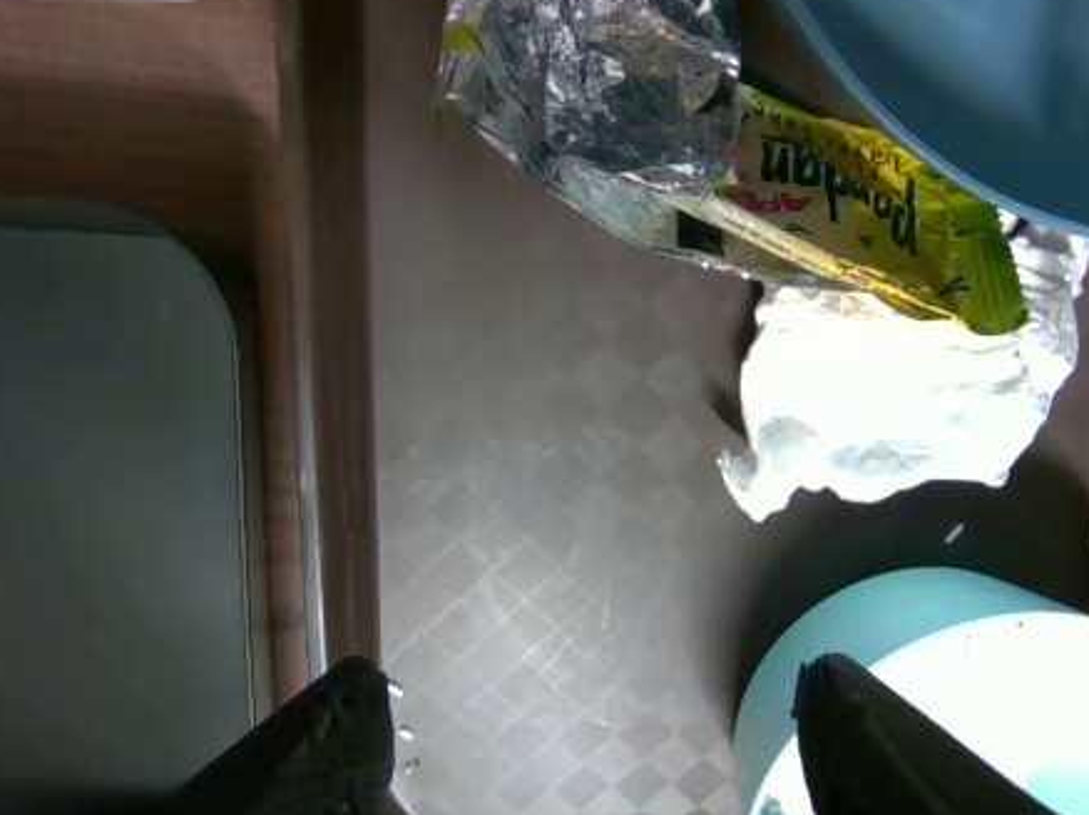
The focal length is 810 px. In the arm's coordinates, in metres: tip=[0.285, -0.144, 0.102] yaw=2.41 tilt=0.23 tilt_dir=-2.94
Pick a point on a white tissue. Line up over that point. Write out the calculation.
White tissue: at (893, 401)
Where the gripper would land: (522, 431)
Gap right in the image ≈ 0.079 m
Gap up in the image ≈ 0.015 m
Image right, in the arm's axes = (cos(yaw), sin(yaw)) = (cos(2.41), sin(2.41)) = (-0.744, 0.668)
Image up, in the arm's axes = (-sin(yaw), cos(yaw)) = (-0.668, -0.744)
Move = gap right × image right + gap up × image up = 0.079 × (-0.744, 0.668) + 0.015 × (-0.668, -0.744) = (-0.069, 0.042) m
Goal = tip + move = (0.285, -0.144) + (-0.069, 0.042) = (0.216, -0.102) m
Length of the move = √((-0.069)² + 0.042²) = 0.081 m
Lined up before moving (within 0.02 m)? 0.081 ≥ 0.02, so no
